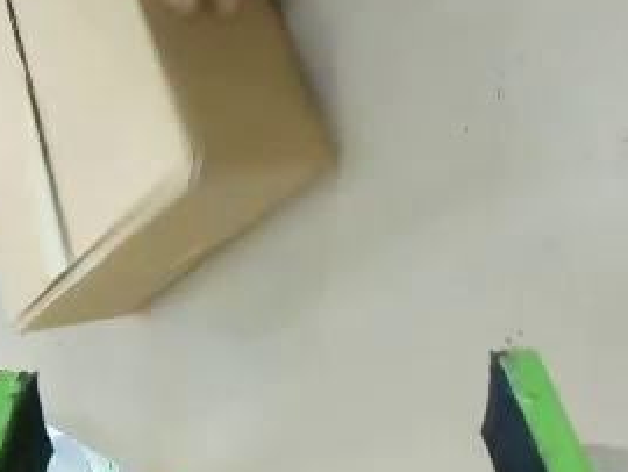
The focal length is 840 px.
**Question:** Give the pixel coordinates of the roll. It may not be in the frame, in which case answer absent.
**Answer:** absent

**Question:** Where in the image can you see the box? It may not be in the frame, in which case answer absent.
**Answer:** [112, 54]

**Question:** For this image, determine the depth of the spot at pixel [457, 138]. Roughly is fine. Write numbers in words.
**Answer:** sixteen inches

